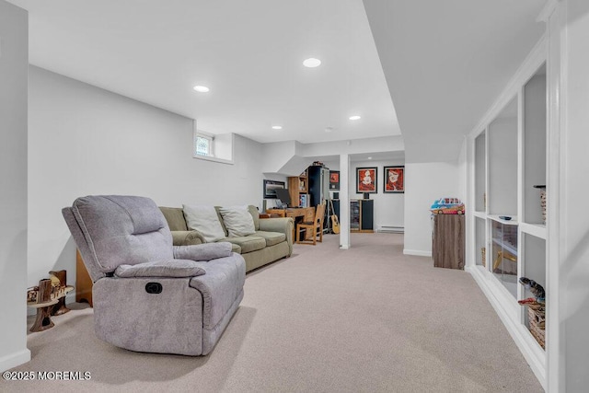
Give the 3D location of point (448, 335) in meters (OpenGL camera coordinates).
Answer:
(1.07, -0.97, -2.02)

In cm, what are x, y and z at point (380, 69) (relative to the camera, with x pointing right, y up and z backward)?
(77, 114, -260)

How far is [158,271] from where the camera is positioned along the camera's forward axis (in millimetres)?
1769

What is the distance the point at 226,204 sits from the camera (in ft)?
16.3

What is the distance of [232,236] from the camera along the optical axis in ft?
13.5

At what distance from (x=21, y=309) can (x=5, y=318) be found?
0.29 feet

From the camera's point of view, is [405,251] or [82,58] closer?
[82,58]

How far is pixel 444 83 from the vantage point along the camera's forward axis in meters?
2.12

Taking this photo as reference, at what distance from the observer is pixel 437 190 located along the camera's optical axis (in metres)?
4.84

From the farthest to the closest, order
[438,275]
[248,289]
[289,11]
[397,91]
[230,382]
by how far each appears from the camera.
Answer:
[438,275] > [248,289] > [397,91] > [289,11] > [230,382]

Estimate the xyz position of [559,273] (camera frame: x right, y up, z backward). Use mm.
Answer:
(1078, -315, -1184)

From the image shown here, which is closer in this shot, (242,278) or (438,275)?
(242,278)

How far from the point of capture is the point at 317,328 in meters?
2.14

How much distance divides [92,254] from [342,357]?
166 centimetres

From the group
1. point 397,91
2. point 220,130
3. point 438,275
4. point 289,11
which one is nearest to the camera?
point 289,11

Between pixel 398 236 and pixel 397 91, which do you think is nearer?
pixel 397 91

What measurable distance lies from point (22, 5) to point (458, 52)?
2587 millimetres

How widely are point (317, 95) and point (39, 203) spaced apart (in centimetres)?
289

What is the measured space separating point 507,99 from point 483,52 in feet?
2.64

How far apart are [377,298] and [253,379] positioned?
1586 millimetres

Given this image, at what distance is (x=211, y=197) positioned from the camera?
463 cm

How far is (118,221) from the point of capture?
6.33 feet

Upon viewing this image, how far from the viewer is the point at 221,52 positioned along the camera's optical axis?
91.4 inches
